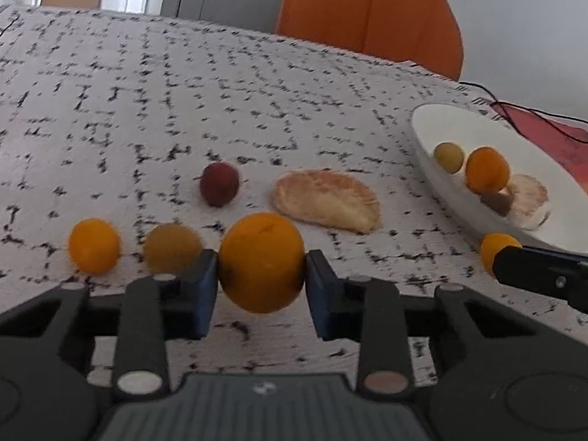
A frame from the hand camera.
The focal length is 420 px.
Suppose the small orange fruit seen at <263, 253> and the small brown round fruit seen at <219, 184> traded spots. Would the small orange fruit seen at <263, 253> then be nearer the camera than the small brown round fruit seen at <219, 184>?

No

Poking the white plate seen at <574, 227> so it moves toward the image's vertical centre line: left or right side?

Right

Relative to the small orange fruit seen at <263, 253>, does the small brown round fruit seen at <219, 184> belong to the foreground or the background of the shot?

The background

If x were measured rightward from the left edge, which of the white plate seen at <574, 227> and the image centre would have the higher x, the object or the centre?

The object

